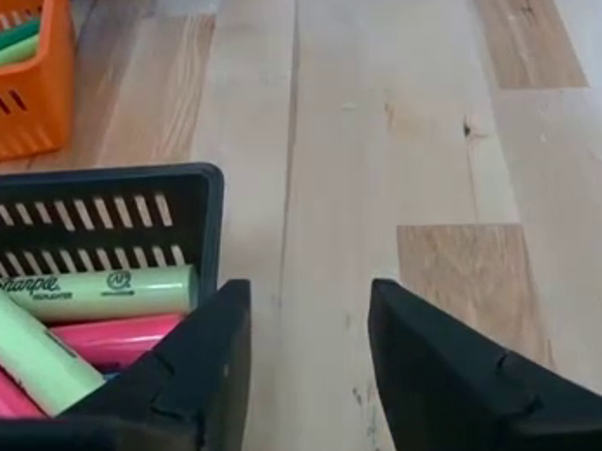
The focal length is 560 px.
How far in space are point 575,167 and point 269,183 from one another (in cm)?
12.2

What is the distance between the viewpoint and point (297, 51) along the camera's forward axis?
0.283 metres

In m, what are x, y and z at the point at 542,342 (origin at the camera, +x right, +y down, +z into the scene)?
(0.078, 0.038, 0.190)

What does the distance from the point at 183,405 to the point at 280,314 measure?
0.141m

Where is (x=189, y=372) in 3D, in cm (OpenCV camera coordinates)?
(-1.4, 1.8, 6.8)

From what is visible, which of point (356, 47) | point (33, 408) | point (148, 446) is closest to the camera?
point (148, 446)

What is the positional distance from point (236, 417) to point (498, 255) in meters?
0.150

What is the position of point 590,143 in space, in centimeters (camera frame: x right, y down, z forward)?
(11.8, -3.4, 23.7)

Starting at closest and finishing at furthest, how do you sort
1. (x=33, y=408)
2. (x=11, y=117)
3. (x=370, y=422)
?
1. (x=33, y=408)
2. (x=370, y=422)
3. (x=11, y=117)

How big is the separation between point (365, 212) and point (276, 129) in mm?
60

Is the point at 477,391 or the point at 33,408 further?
the point at 33,408

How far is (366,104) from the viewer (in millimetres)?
258

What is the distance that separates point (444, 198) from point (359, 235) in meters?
0.038

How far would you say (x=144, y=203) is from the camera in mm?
178

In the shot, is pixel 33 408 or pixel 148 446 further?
pixel 33 408

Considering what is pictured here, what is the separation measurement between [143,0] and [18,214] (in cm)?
19.1

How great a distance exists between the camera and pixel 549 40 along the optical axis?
10.82 inches

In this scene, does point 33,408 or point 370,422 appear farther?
point 370,422

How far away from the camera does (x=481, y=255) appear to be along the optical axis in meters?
0.210

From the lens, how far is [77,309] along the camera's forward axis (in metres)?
0.187

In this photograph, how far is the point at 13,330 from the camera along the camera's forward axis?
162mm

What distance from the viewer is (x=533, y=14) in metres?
0.287

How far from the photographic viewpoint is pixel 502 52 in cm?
27.2
